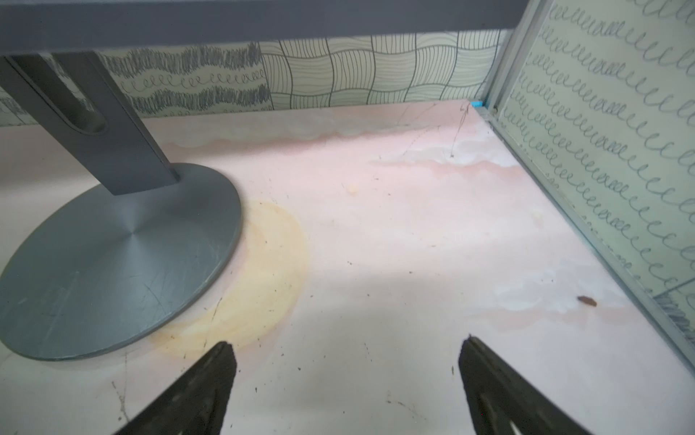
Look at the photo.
Query: From the camera's point of view, is the spot at (366, 307) or the spot at (239, 180) farther away?
Result: The farther one is the spot at (239, 180).
Query: Please compute the straight-line distance between the spot at (428, 86) and the spot at (366, 307).
Result: Straight line: 0.384 m.
Query: the spot at (501, 186) vs the spot at (453, 240), which is further away
Result: Farther: the spot at (501, 186)
Query: i need the depth for the spot at (172, 267)
Result: That's 0.217 m.
